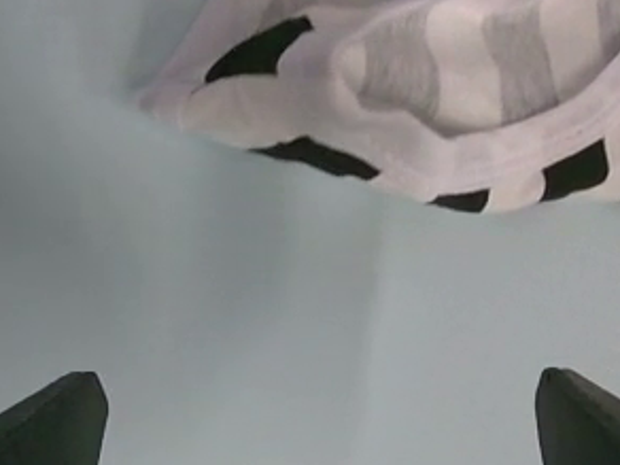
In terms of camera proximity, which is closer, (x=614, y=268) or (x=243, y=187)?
(x=243, y=187)

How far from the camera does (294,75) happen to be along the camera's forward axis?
14.8cm

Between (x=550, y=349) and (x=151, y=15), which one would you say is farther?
(x=550, y=349)

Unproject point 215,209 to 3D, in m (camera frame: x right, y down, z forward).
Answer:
(-0.021, -0.005, 0.182)

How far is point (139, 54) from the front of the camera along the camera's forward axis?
17.2 centimetres

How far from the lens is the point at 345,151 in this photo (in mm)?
158

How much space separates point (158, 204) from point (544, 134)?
93 mm

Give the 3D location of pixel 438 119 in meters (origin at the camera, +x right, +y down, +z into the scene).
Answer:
(0.029, -0.025, 0.186)

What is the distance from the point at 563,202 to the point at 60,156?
13.3 cm

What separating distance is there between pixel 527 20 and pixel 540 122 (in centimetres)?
2.6

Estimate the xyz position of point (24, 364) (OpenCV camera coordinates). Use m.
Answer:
(-0.058, 0.027, 0.167)

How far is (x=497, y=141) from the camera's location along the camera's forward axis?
0.629 feet

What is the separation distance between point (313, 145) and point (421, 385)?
3.24 inches

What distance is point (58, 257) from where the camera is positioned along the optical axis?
169 mm

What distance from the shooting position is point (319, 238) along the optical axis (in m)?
0.194

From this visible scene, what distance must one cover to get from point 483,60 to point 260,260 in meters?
0.070

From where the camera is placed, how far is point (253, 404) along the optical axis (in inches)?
7.53

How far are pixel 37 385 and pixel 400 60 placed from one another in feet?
0.335

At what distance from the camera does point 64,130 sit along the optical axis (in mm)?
167

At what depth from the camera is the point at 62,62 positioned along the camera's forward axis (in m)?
0.165

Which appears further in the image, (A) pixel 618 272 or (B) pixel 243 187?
(A) pixel 618 272
